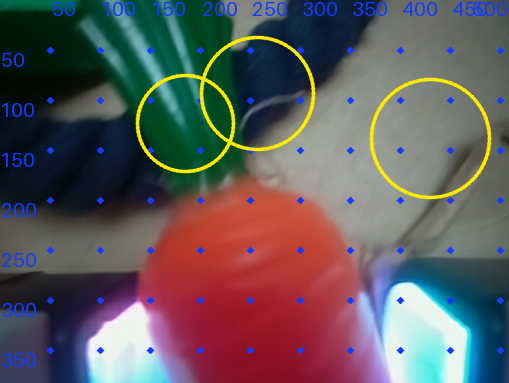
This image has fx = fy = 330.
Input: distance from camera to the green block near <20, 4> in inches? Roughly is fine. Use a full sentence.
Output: The green block near <20, 4> lies at roughly 2 inches from the camera.
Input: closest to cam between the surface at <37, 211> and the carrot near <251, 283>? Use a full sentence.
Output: Checking the surface at <37, 211> against the carrot near <251, 283>, the one with less depth is the carrot near <251, 283>.
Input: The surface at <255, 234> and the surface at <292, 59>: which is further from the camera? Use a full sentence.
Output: As for the surface at <255, 234> and the surface at <292, 59>, the farther away is the surface at <292, 59>.
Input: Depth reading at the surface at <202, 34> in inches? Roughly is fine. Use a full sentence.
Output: The distance between the lens and the surface at <202, 34> is 2 inches.
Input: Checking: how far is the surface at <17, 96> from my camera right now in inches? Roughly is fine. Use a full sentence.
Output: The picture puts the surface at <17, 96> at a depth of 3 inches.
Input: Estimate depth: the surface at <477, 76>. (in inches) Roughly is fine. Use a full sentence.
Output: From the lens, the surface at <477, 76> is about 3 inches away.
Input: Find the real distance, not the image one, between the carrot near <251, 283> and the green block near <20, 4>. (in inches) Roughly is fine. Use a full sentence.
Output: The 3D distance between the carrot near <251, 283> and the green block near <20, 4> comes to 2 inches.
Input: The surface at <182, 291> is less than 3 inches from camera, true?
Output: yep
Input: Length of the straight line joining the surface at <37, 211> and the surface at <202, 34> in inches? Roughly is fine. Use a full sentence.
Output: The actual distance between the surface at <37, 211> and the surface at <202, 34> is close to 2 inches.
